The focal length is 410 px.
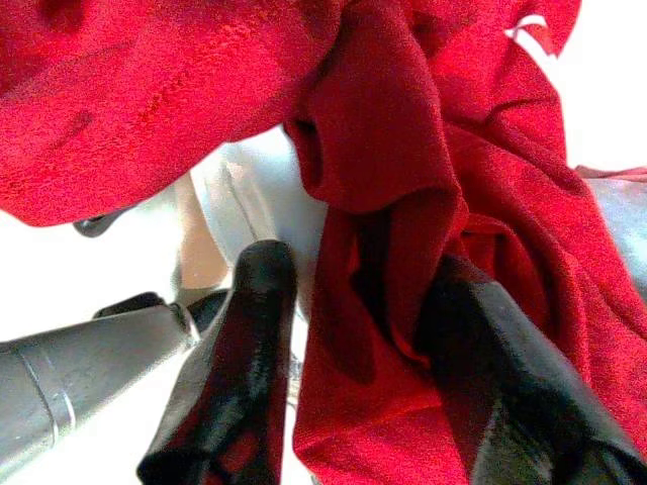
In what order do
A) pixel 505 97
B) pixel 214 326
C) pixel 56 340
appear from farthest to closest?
pixel 56 340
pixel 505 97
pixel 214 326

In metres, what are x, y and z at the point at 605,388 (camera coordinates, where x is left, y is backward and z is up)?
(-0.067, -0.097, -0.036)

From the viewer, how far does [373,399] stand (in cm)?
8.2

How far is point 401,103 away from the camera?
0.08 meters

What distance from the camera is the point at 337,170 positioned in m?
0.09

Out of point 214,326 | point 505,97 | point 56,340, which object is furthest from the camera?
point 56,340

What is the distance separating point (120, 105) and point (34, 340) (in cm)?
26.5

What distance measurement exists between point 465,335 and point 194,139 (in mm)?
58

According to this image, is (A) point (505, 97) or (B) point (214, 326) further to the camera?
(A) point (505, 97)

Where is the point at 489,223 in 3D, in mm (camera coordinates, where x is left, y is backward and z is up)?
(-42, -104, 4)

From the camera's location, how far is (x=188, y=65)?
64mm

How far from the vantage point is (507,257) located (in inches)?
4.06

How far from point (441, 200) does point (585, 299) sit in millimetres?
62

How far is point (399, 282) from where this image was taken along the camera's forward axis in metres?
0.08

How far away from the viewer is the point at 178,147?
2.83 inches

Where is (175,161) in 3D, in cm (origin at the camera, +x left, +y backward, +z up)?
(2.7, -7.4, 1.4)

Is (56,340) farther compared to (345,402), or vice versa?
(56,340)

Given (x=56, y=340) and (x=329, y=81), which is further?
(x=56, y=340)

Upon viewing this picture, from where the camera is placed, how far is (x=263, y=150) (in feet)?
0.37

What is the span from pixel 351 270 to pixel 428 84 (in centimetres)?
4.2

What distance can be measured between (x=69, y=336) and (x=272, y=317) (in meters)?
0.28

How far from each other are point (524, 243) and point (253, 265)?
6.9 cm

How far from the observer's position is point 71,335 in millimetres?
293
